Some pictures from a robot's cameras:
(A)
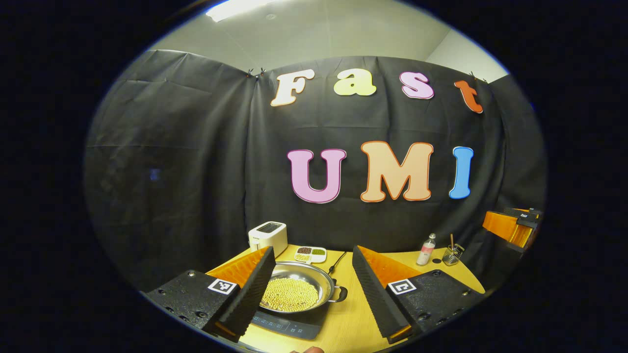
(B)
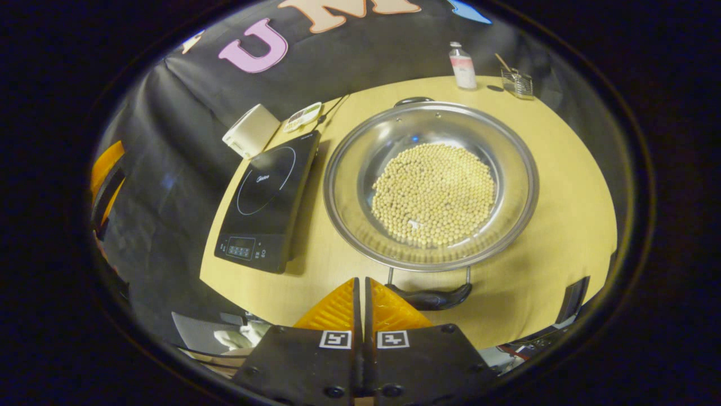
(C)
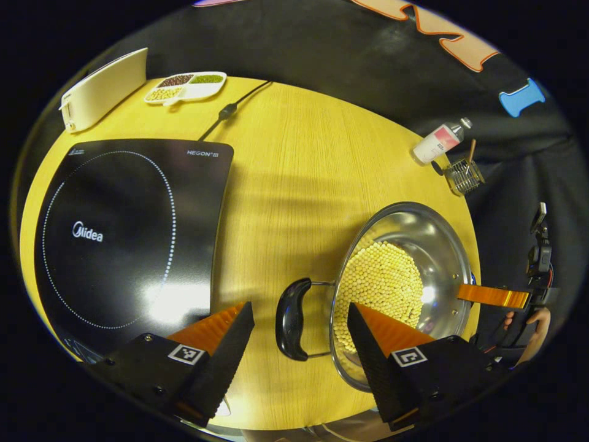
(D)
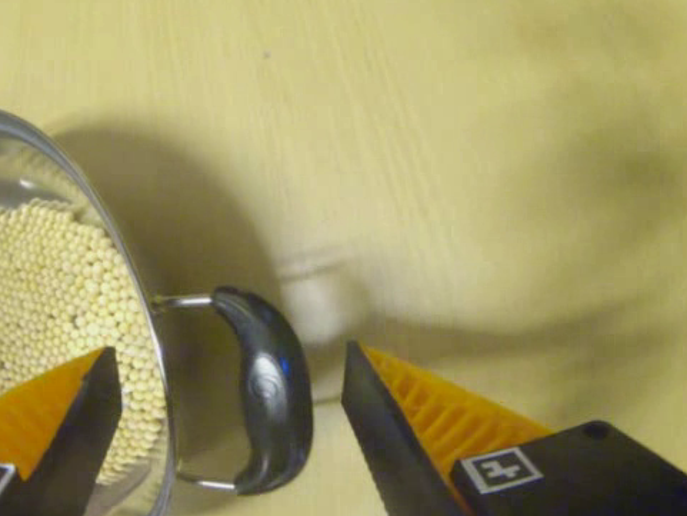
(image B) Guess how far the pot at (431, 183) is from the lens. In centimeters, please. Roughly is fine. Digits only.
26
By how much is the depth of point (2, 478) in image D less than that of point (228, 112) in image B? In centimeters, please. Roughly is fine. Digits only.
51
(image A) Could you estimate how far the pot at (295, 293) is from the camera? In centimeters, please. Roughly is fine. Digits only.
36
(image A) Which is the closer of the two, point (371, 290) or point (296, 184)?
point (371, 290)
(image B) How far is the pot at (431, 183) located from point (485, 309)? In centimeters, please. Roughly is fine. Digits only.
22
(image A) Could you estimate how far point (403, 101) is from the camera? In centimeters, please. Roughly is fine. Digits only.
64
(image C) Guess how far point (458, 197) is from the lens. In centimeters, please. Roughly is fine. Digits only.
44
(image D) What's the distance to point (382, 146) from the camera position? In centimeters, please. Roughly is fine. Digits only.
20
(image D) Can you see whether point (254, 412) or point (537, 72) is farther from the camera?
point (537, 72)
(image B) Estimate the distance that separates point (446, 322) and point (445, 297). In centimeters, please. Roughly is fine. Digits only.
6
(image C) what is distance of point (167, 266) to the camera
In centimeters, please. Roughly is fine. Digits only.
13
